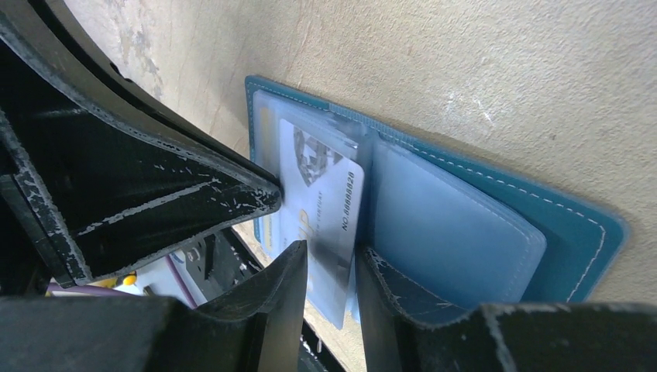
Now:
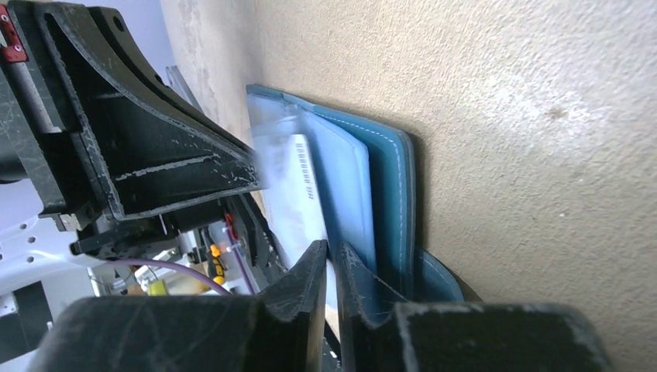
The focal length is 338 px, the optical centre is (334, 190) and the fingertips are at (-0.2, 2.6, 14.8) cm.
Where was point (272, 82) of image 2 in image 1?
[305, 83]
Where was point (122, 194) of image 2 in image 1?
[86, 252]
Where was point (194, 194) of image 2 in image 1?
[184, 231]
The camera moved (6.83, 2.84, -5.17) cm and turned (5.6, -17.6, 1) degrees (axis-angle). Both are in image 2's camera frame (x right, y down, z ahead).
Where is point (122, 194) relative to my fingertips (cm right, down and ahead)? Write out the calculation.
In image 1: (86, 252)
Lens distortion: small
Without the rotation = (86, 252) rotated by (-5.6, 17.6, -1) degrees = (218, 278)
Shift in x = 218 - 122 = 96 px
Pixels from centre = 218 - 334 = -116 px
Depth = (focal length × move right - pixels from centre × move ahead) / shift = (338 × 6.83 - (-116) × (-5.17)) / 96 = (2308.54 - 599.72) / 96 = 1708.82 / 96 = 17.8 cm
Right of the camera ≈ -11.4 cm
Down from the camera ≈ 0.2 cm
Offset = (right, down, depth) - fingertips = (-11.4, 0.2, 17.8) - (-0.2, 2.6, 14.8) = (-11.2, -2.4, 3.0) cm
If I closed now, would that point be between the fingertips? no
